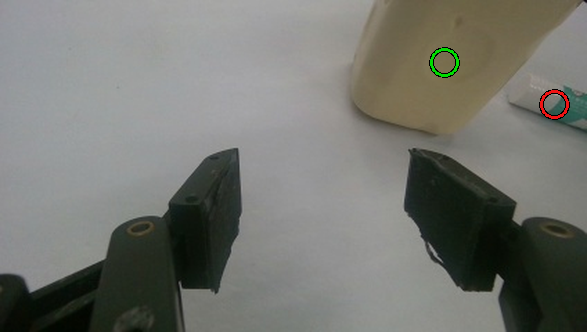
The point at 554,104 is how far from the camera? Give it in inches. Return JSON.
{"answer_in": 9.2}
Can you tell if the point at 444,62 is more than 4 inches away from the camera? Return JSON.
{"answer": true}
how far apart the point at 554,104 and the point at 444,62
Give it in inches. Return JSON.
{"answer_in": 5.7}
